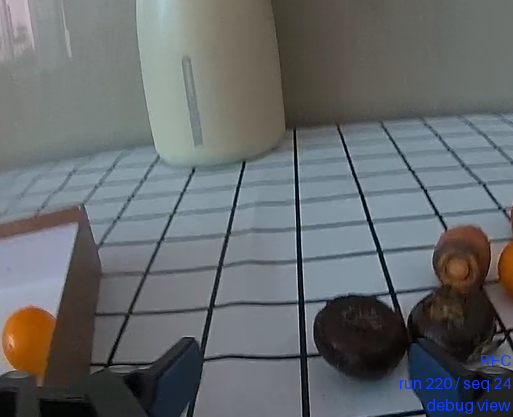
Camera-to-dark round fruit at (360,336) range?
17.5 cm
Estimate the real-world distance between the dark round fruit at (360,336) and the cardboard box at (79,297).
13.5 cm
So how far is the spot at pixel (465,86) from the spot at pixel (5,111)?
56.5 cm
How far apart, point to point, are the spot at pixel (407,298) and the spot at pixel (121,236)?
20.6 cm
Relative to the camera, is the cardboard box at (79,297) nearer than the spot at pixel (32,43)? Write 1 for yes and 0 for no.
1
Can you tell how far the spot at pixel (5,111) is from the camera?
53.8 cm
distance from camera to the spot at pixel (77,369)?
18.7 cm
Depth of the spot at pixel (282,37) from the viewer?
48.6 cm
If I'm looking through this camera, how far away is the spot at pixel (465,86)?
49.4 cm
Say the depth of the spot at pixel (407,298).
22.7 cm
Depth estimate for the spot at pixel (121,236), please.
33.4 cm
